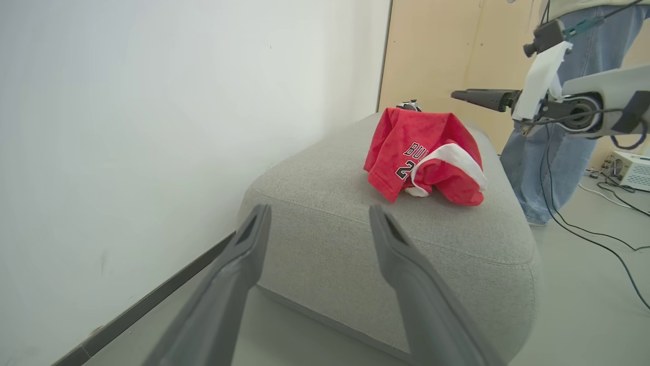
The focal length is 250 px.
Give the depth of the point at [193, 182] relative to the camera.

That's 0.636 meters.

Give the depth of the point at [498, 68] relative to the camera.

That's 1.611 meters.

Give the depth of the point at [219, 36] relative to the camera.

That's 0.602 meters.

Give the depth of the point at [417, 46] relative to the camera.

That's 1.772 meters.

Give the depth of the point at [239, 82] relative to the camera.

That's 0.695 meters.

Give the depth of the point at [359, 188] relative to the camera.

That's 0.482 meters.

